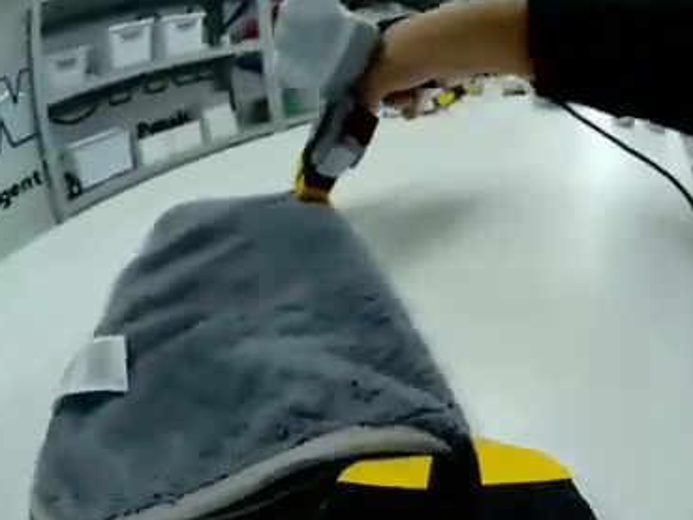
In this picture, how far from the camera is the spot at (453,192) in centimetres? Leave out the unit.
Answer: 37.8
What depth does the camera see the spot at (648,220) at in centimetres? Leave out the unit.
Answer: 24.2
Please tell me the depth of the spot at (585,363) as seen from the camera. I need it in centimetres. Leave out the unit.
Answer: 14.0
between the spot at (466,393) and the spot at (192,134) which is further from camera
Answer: spot at (192,134)
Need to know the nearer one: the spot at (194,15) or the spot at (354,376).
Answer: spot at (354,376)
